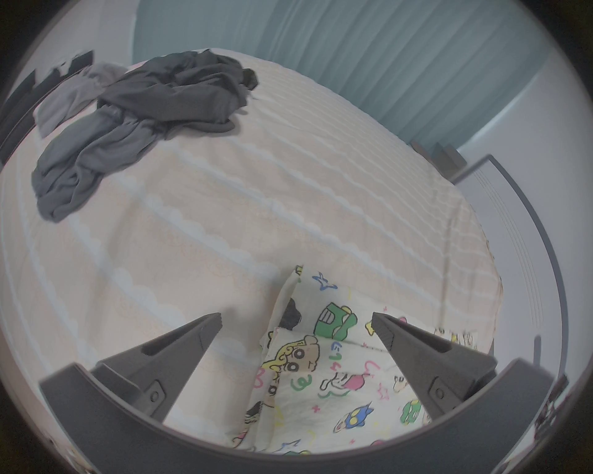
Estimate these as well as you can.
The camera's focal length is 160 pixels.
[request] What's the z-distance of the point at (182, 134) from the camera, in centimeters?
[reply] Around 18.3 cm.
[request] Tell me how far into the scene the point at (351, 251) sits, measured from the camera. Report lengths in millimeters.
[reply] It's 209 mm away.
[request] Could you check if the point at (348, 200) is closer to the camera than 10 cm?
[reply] No.
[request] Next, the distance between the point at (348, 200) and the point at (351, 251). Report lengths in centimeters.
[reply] About 9.3 cm.
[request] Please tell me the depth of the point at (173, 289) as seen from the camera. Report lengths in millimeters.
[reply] The camera is 114 mm from the point at (173, 289).
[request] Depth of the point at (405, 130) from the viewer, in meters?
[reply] 1.020 m, roughly.
